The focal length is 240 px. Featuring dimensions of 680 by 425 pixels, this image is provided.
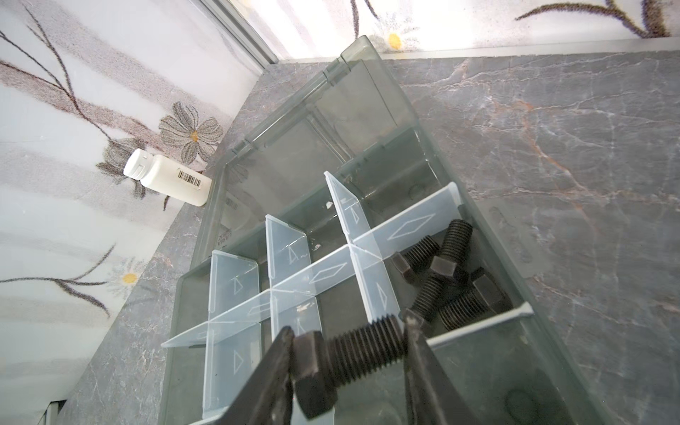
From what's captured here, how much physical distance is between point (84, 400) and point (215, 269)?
1.353 ft

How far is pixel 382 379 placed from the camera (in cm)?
17.0

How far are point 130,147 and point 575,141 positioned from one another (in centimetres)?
58.9

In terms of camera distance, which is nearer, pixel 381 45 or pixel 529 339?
pixel 529 339

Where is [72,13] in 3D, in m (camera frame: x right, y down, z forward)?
(-0.380, -0.243, 0.329)

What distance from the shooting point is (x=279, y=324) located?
0.168 metres

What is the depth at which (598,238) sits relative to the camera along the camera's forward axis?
5.51 inches

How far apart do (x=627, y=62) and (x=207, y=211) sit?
483 millimetres

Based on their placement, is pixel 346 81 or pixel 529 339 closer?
pixel 529 339

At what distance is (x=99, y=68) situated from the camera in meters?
0.361

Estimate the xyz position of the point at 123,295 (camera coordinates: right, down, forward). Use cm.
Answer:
(-44.1, 16.6, 46.8)

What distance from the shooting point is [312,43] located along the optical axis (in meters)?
0.406

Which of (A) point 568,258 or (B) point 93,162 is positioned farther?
(B) point 93,162

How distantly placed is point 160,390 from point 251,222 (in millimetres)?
221

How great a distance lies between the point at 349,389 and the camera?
0.587 ft

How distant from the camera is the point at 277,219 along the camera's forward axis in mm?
221

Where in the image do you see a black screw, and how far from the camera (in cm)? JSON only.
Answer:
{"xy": [353, 353], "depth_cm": 8.3}

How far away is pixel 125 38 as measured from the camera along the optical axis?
0.369 metres
